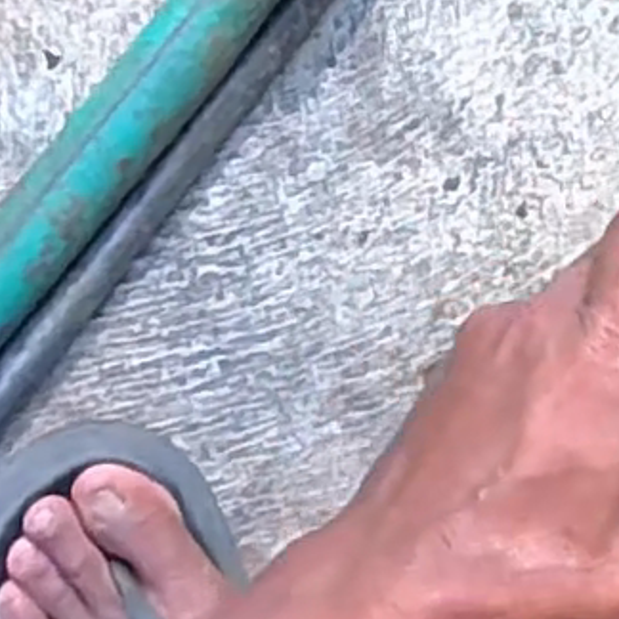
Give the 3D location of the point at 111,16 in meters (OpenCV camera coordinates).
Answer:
(-0.075, -0.111, 0.444)

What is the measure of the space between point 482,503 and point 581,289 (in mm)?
63

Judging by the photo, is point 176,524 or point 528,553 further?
point 176,524

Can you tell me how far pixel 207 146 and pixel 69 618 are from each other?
0.18 meters

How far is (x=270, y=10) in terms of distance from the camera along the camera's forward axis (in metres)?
0.42

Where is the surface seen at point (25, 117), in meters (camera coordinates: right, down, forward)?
(-0.107, -0.072, 0.448)

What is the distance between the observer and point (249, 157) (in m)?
0.46

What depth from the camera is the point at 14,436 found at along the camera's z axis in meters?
0.47

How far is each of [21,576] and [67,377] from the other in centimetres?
7.4

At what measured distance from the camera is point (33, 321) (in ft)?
1.43

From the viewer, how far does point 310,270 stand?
1.535 ft

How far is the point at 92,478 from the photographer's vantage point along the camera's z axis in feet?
1.44

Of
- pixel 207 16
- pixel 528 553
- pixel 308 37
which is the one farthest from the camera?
pixel 308 37

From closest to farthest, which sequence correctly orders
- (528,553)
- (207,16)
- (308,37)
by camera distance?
1. (528,553)
2. (207,16)
3. (308,37)

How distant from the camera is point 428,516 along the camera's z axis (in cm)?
30.6

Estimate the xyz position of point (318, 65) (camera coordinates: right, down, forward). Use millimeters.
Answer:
(3, -94, 453)

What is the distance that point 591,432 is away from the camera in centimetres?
29.8

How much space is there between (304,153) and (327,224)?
29 millimetres

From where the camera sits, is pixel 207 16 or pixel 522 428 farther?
pixel 207 16

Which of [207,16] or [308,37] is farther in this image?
[308,37]

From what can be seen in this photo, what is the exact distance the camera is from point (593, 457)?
29.8 cm

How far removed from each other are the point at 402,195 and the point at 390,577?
0.20 meters

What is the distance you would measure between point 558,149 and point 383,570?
0.723 feet
